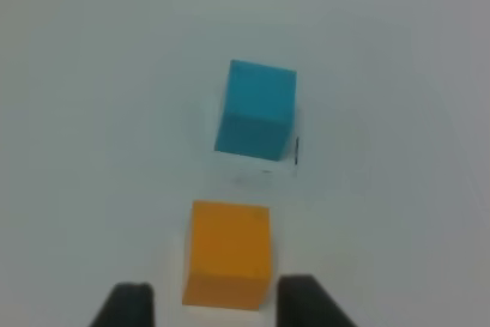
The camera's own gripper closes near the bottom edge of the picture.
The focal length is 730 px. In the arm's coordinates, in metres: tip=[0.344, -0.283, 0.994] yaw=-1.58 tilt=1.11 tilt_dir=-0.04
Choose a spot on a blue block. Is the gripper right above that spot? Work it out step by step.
Blue block: at (256, 111)
Spot straight below the gripper: below the image
Gap right in the image ≈ 0.059 m
Gap up in the image ≈ 0.221 m
Image right, in the arm's axes = (cos(yaw), sin(yaw)) = (cos(-1.58), sin(-1.58)) = (-0.009, -1.000)
Image up, in the arm's axes = (-sin(yaw), cos(yaw)) = (1.000, -0.009)
Move = gap right × image right + gap up × image up = 0.059 × (-0.009, -1.000) + 0.221 × (1.000, -0.009) = (0.220, -0.061) m
Target = tip + move = (0.344, -0.283) + (0.220, -0.061) = (0.564, -0.344) m
Length of the move = √(0.220² + (-0.061)²) = 0.228 m
Lined up (within 0.02 m)? 0.228 ≥ 0.02, so no
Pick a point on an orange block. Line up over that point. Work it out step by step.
Orange block: at (229, 255)
Spot straight below the gripper: below the image
Gap right in the image ≈ 0.039 m
Gap up in the image ≈ 0.128 m
Image right, in the arm's axes = (cos(yaw), sin(yaw)) = (cos(-1.58), sin(-1.58)) = (-0.009, -1.000)
Image up, in the arm's axes = (-sin(yaw), cos(yaw)) = (1.000, -0.009)
Move = gap right × image right + gap up × image up = 0.039 × (-0.009, -1.000) + 0.128 × (1.000, -0.009) = (0.128, -0.040) m
Target = tip + move = (0.344, -0.283) + (0.128, -0.040) = (0.472, -0.323) m
Length of the move = √(0.128² + (-0.040)²) = 0.134 m
Lined up already (within 0.02 m)? 0.134 ≥ 0.02, so no
